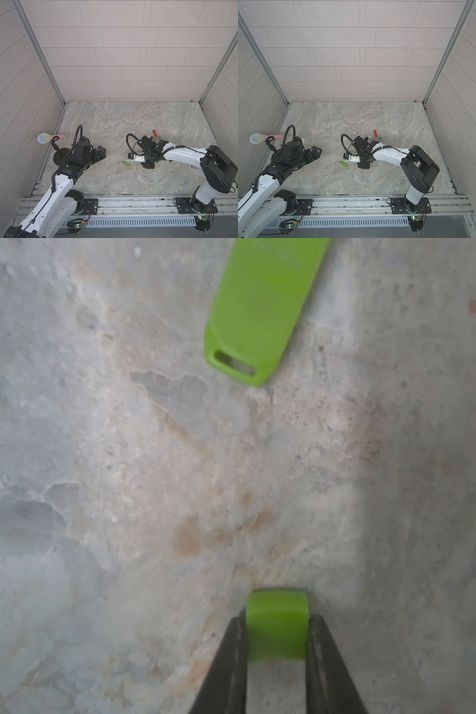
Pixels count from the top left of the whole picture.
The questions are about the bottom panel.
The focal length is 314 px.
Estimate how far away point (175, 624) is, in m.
0.097
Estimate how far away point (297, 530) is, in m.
0.092
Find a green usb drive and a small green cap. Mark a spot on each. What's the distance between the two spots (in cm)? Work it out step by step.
Green usb drive: pixel (275, 265), depth ~ 7.0 cm
Small green cap: pixel (277, 612), depth ~ 8.7 cm
Difference across the image ~ 8.0 cm
Depth difference = 8.7 - 7.0 = 1.7 cm
Total distance = sqrt(difference across the image**2 + depth difference**2) = sqrt(8.0**2 + 1.7**2) = 8.2 cm
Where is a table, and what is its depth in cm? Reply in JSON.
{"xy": [35, 444], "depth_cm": 8.3}
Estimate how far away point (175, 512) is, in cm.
8.9
